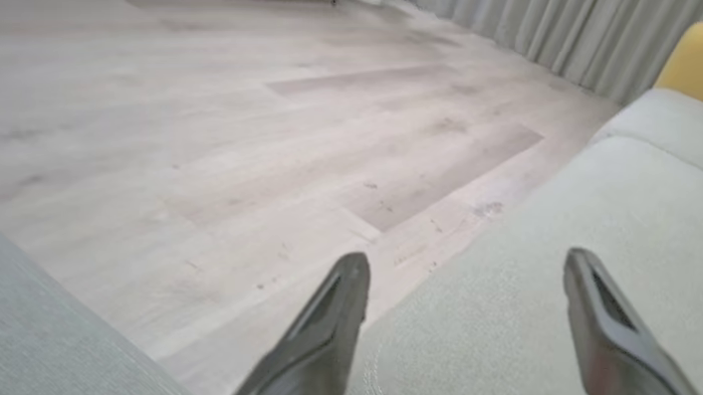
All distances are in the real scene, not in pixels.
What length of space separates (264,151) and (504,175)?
75.0cm

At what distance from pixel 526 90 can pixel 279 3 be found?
1312mm

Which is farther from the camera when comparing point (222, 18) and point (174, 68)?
point (222, 18)

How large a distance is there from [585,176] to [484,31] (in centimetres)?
287.2

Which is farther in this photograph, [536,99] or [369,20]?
[369,20]

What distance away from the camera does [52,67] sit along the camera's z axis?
1426 millimetres

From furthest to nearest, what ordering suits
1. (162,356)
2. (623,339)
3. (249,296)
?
(249,296) > (162,356) > (623,339)

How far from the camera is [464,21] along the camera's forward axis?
3.484 m

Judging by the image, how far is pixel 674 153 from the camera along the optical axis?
3.588 feet

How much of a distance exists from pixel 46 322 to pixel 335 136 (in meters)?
1.178

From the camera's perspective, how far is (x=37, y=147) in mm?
1120

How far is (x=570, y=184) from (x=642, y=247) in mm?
197

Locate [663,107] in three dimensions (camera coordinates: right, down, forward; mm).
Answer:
(1082, -323, 1555)

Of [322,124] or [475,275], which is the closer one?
[475,275]

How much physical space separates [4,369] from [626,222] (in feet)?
2.290

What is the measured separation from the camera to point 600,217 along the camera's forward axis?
2.174 ft

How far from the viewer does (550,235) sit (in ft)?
1.956

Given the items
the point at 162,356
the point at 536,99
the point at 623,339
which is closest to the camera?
the point at 623,339

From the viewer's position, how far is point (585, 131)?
221.6 centimetres

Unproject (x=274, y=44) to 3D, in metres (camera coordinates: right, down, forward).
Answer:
(-0.284, -0.587, 2.025)

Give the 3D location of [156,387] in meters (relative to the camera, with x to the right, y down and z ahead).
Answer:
(-0.123, 0.122, 0.338)

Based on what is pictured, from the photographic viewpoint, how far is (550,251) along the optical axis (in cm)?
56.1

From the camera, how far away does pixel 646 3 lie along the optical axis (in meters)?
2.711
